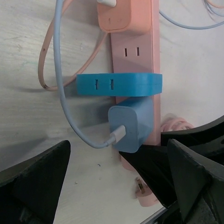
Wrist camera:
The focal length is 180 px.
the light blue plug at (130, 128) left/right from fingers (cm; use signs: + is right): 1
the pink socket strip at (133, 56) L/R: right
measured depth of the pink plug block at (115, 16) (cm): 14
